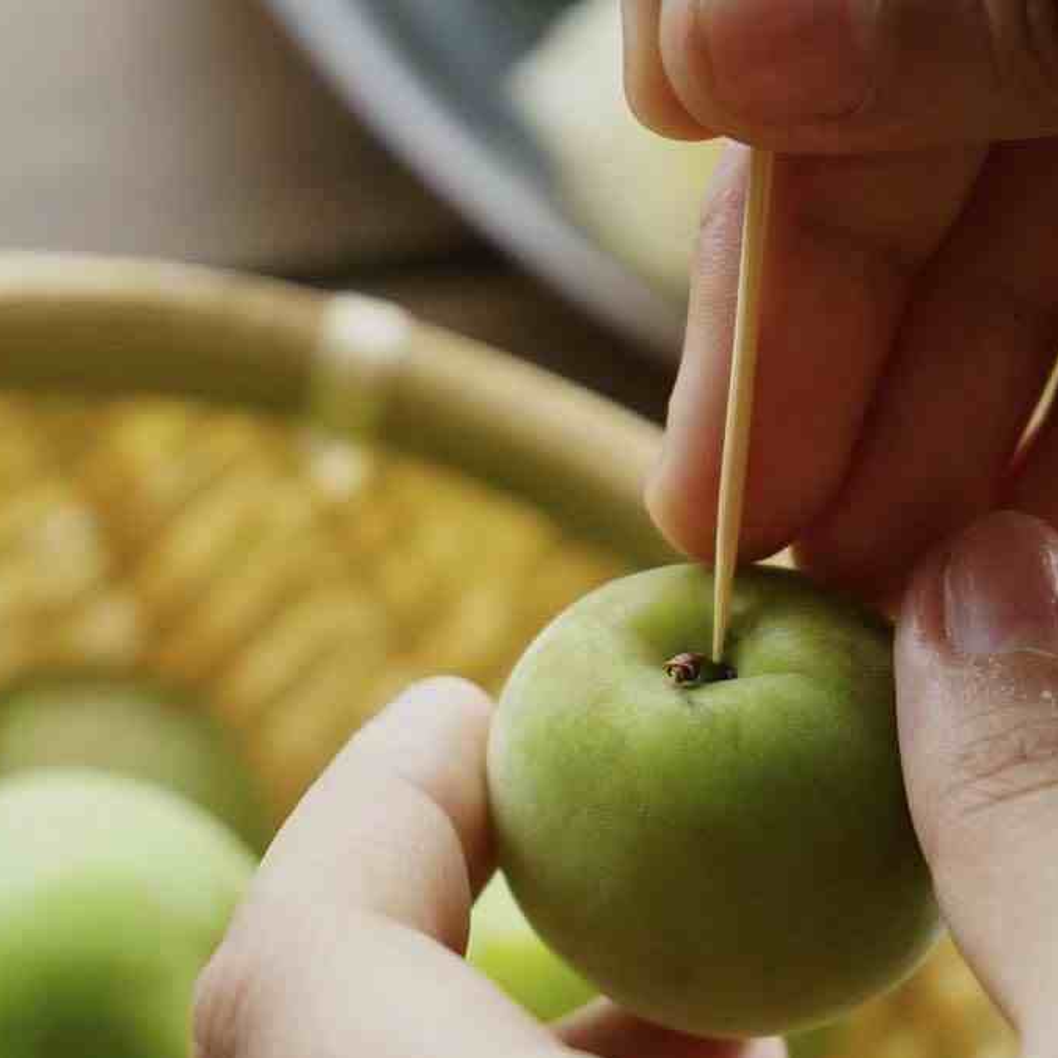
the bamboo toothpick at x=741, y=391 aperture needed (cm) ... 0.2
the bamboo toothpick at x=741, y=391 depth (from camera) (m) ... 0.316
